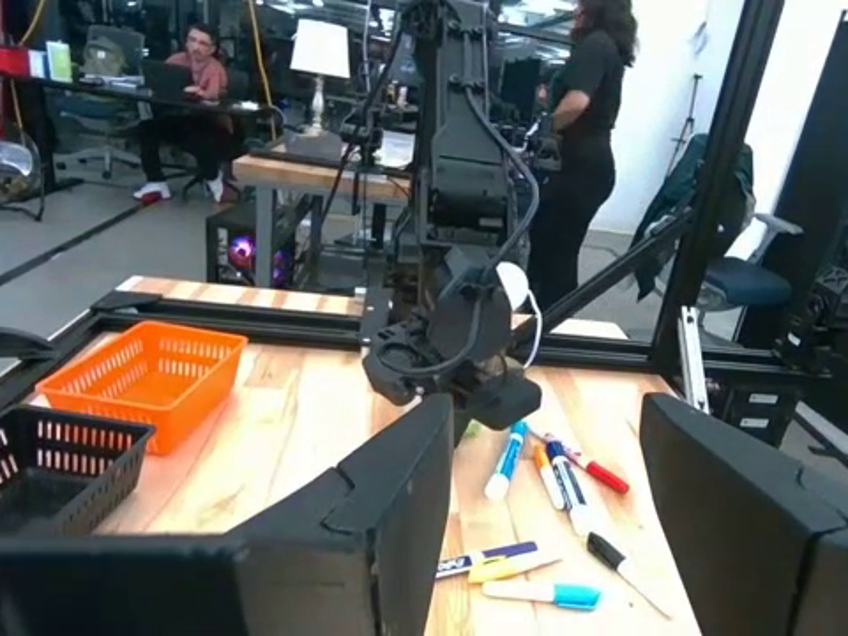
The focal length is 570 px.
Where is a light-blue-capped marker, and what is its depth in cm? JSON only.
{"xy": [573, 598], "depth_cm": 41.2}
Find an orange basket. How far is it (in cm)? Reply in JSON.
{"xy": [156, 378], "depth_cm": 59.0}
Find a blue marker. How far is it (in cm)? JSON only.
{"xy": [499, 484], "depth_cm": 51.2}
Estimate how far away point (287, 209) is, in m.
2.33
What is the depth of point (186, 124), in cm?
383.1
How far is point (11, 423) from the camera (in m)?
0.43
